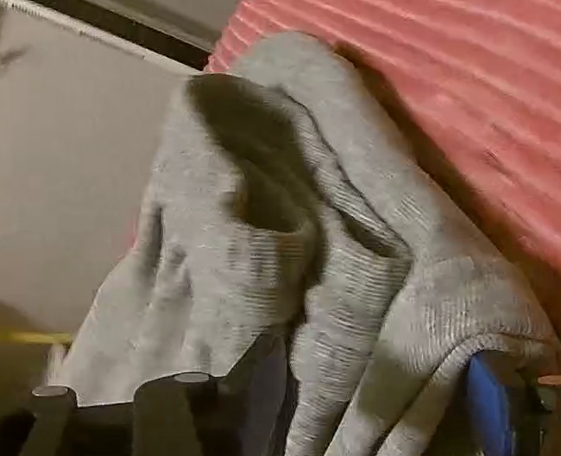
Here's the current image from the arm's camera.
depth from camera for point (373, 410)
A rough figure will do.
15 cm

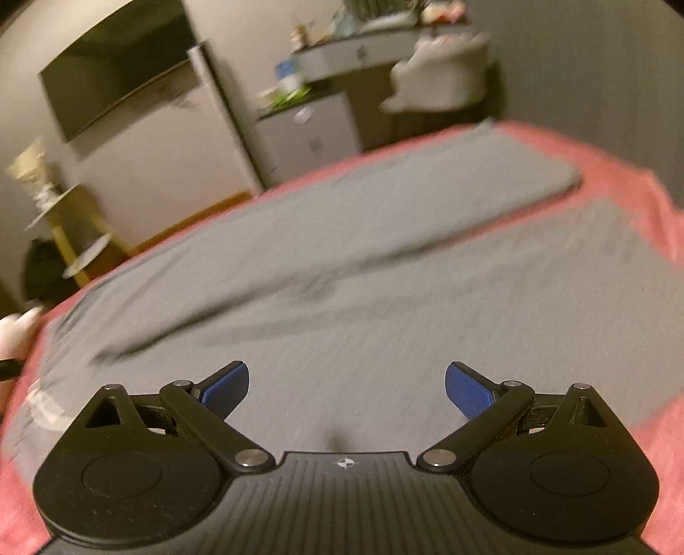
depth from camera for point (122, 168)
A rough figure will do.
144 cm

